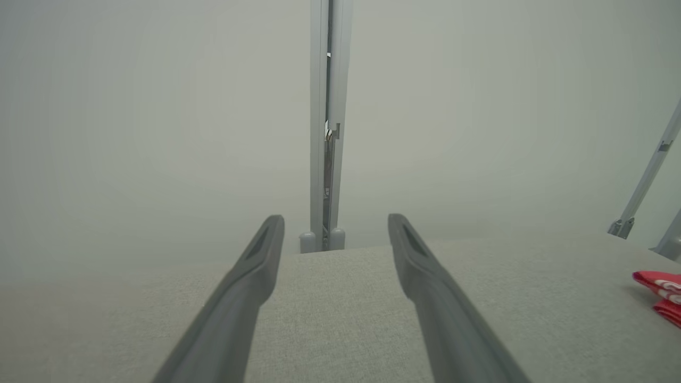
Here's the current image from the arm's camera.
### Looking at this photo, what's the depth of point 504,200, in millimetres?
~732 millimetres

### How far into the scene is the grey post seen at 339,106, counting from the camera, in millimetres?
~551 millimetres

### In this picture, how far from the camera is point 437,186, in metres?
~0.675 metres

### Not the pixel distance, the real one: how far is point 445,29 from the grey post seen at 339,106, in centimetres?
~26.8 centimetres

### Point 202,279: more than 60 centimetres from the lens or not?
No

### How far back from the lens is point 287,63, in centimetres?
~48.8 centimetres

